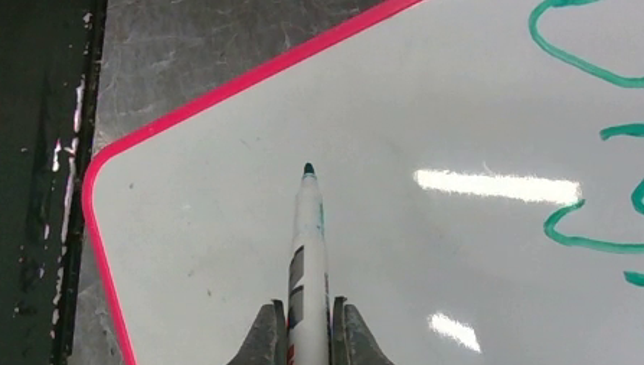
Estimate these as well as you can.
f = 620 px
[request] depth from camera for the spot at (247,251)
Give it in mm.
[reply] The distance from the camera to the spot at (247,251) is 249 mm.
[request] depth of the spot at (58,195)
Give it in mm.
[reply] The camera sees the spot at (58,195) at a depth of 312 mm.
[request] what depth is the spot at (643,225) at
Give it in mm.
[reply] From the lens, the spot at (643,225) is about 187 mm away.
